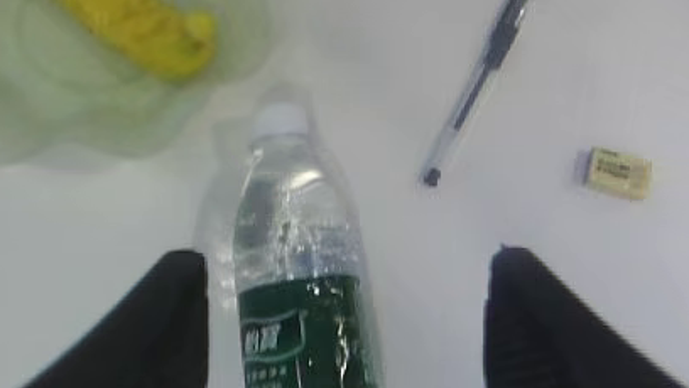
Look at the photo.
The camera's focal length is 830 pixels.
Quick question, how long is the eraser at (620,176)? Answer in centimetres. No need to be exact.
My estimate is 3 centimeters.

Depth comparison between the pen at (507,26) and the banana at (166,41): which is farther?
It would be the pen.

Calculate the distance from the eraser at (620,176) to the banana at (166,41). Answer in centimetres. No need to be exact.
My estimate is 26 centimeters.

